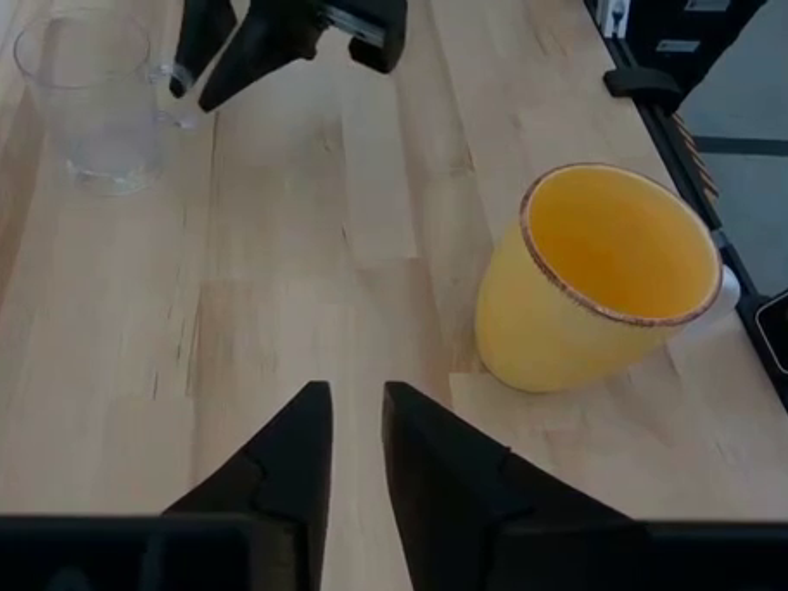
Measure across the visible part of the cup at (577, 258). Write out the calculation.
Actual size ≈ 8.9 cm
Opposite edges: (537, 182), (631, 361)
Apparent size = √((631 − 537)² + (361 − 182)²) = 202 px
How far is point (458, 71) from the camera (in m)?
0.461
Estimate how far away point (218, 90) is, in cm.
32.0
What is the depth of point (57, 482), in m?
0.270
